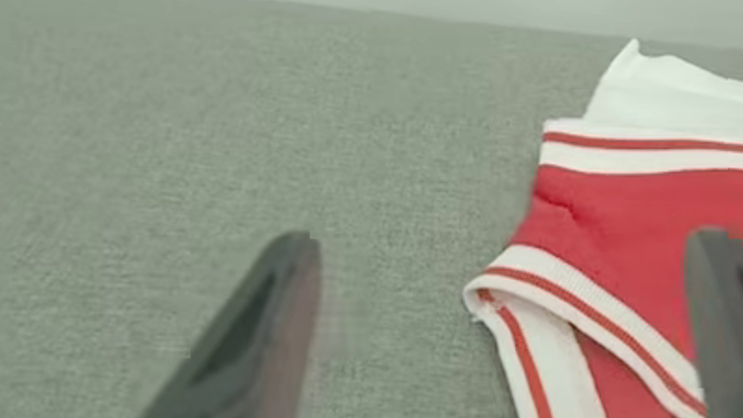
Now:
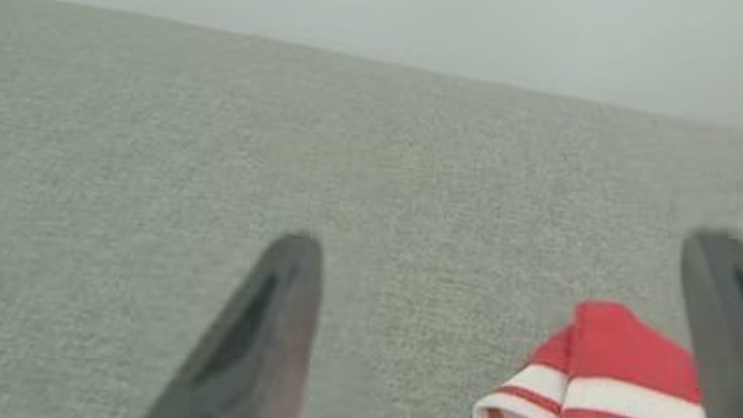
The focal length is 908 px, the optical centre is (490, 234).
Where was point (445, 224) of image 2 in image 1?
[437, 143]
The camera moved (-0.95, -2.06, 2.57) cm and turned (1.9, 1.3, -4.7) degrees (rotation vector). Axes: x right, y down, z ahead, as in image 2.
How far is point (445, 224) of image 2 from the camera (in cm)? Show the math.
Same point in image 1: (437, 143)
Lens distortion: small
Corrected for the turn = (437, 143) rotated by (-1.9, -1.3, 4.7) degrees = (423, 168)
Disparity in y = 168 - 224 = -56 px
Pixels from centre = 168 - 234 = -66 px
Depth = (focal length × move down - pixels from centre × move ahead) / disparity = (908 × (-2.06) - (-66) × 2.57) / (-56) = (-1870.48 - (-169.62)) / (-56) = -1700.86 / (-56) = 30.4 cm
